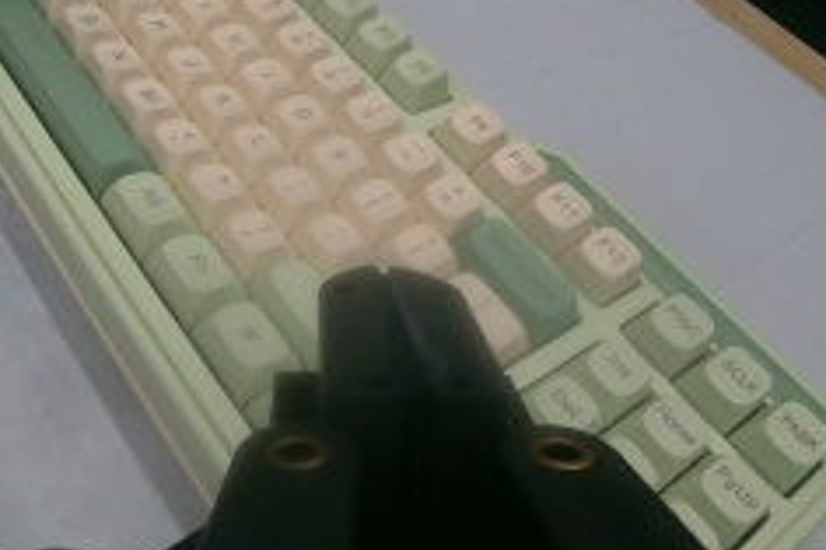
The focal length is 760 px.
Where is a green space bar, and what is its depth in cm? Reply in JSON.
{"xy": [82, 124], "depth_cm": 20.6}
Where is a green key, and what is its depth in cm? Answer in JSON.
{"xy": [495, 250], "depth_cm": 20.5}
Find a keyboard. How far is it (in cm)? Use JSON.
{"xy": [243, 141], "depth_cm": 21.4}
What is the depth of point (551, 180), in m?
0.243
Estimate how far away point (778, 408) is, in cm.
19.0
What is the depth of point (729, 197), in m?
0.314
